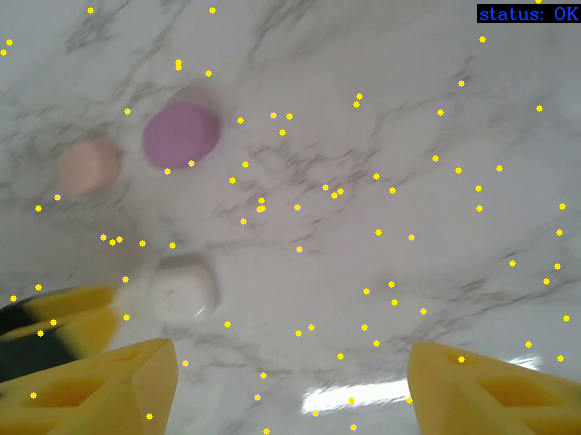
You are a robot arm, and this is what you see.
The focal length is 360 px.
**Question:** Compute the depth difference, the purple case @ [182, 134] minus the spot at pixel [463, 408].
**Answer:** approximately 0.185m

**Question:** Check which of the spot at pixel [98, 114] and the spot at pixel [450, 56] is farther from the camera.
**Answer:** the spot at pixel [98, 114]

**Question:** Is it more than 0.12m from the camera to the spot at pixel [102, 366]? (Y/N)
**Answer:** N

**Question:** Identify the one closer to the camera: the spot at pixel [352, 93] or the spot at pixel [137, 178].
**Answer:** the spot at pixel [352, 93]

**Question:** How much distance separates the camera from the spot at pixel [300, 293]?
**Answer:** approximately 0.253m

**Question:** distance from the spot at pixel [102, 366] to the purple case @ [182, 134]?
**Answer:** approximately 0.202m

